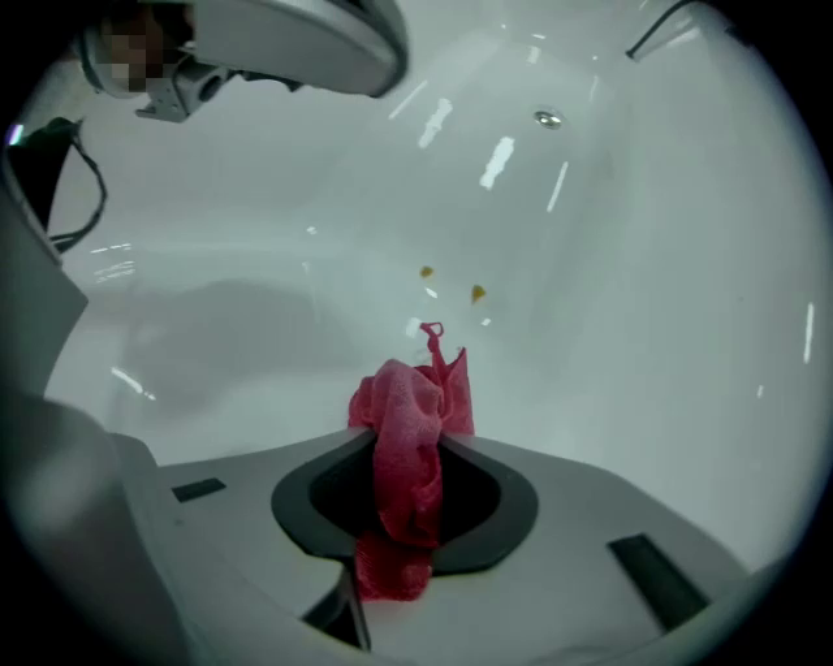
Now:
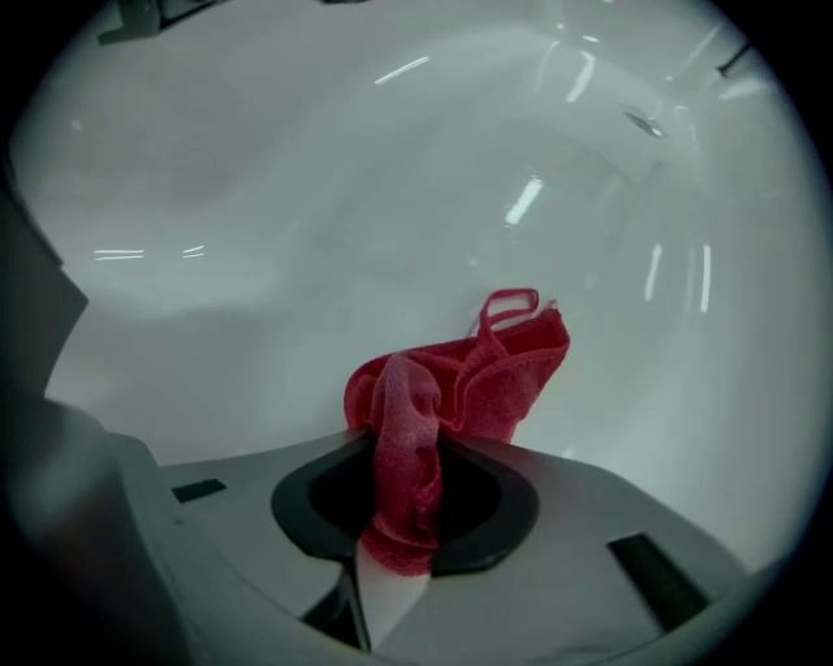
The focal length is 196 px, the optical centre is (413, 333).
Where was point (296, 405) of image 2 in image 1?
[366, 284]
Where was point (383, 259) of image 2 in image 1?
[394, 222]
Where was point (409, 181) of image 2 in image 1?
[399, 188]
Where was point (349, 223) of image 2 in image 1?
[377, 208]
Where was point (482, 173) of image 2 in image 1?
[430, 180]
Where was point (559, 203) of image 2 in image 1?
[465, 187]
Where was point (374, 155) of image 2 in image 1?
[381, 176]
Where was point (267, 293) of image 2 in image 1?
[343, 242]
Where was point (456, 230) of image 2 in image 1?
[421, 207]
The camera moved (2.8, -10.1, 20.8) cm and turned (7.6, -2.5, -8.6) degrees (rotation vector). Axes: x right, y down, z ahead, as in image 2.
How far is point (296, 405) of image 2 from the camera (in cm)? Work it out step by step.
Same point in image 1: (366, 284)
Lens distortion: too large to triangulate
Estimated depth ≈ 12.4 cm
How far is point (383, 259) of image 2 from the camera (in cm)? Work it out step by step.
Same point in image 1: (394, 222)
Lens distortion: too large to triangulate
Estimated depth ≈ 12.9 cm
